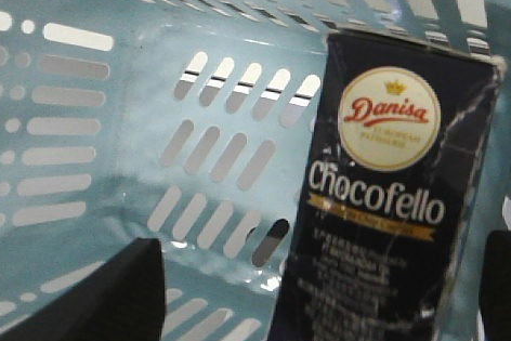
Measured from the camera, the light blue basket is 12.9 inches away.
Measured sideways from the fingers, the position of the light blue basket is 4.8 inches to the left.
